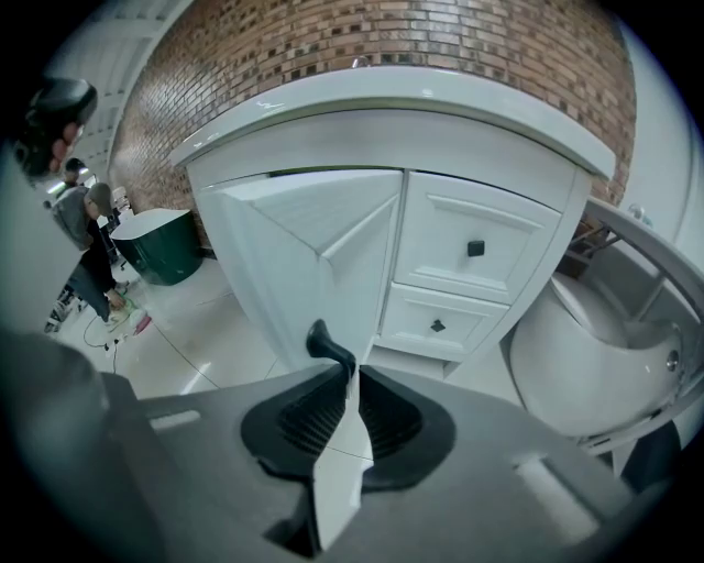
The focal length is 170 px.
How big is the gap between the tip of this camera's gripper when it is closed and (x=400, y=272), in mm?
261

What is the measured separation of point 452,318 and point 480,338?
0.119m

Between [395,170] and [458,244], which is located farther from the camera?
[458,244]

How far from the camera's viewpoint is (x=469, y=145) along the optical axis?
0.169 m

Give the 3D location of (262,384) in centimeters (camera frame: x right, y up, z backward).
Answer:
(-4.8, -5.3, -7.2)

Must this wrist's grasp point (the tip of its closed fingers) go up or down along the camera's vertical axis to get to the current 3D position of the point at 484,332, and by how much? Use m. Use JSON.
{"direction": "down", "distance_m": 0.080}

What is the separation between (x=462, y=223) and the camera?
0.791 ft

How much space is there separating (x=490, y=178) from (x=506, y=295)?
0.792 feet

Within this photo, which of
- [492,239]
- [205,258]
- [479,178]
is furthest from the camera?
[205,258]

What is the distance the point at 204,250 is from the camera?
1311 millimetres

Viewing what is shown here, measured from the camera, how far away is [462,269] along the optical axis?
289 mm

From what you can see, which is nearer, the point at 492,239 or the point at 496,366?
the point at 492,239

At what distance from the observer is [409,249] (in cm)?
30.0

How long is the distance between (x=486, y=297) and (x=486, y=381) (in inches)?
20.82

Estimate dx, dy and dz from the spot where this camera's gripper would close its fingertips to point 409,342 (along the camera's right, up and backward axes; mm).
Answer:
(170, -128, -354)

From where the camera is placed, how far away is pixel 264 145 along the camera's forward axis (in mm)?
249

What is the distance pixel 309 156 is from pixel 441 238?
0.273 metres

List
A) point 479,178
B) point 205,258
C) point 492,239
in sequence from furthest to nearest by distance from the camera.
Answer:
point 205,258 > point 492,239 > point 479,178

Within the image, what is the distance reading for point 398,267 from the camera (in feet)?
1.087

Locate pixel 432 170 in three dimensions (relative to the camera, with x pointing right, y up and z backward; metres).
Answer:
(0.118, 0.166, -0.210)

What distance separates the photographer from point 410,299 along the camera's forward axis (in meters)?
0.365

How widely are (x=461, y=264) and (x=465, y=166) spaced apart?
17.1cm

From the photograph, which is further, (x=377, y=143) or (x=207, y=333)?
(x=207, y=333)

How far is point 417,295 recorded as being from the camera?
0.351m

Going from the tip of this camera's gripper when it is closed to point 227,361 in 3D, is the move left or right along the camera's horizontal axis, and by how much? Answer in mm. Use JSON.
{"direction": "left", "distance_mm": 580}

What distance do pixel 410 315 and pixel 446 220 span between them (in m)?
0.240

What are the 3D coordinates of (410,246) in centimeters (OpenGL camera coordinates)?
(10.5, 6.4, -29.7)
